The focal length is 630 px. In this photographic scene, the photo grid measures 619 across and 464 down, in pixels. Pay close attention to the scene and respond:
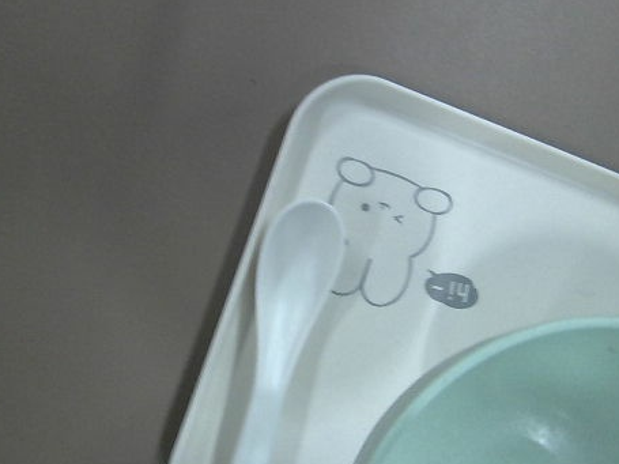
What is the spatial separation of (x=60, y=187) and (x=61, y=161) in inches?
0.44

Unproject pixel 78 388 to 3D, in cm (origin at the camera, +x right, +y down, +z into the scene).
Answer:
(-10.0, 6.8, 26.9)

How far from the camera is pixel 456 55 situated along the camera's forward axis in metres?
0.314

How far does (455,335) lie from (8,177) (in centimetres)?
21.6

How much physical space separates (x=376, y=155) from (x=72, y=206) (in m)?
0.139

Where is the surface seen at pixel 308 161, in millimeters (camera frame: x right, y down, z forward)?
(-1, -33, 294)

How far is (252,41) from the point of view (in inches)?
11.46

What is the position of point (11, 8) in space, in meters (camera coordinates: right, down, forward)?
(-0.126, -0.094, 0.268)

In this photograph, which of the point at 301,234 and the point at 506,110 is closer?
the point at 301,234

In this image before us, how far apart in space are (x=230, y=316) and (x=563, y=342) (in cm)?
14.1

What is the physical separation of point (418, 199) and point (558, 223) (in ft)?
0.249

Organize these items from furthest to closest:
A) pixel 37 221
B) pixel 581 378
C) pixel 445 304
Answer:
pixel 445 304 → pixel 37 221 → pixel 581 378

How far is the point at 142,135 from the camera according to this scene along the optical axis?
0.914 feet

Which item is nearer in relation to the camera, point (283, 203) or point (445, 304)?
point (283, 203)

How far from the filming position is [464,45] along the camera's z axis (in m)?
0.315

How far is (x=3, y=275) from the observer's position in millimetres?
264

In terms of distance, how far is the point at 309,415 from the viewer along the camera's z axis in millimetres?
291

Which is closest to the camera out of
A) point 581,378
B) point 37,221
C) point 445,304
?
point 581,378

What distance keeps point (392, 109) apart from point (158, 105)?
0.354 feet

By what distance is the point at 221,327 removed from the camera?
0.889ft

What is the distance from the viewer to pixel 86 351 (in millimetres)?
271

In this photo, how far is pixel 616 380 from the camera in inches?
7.47
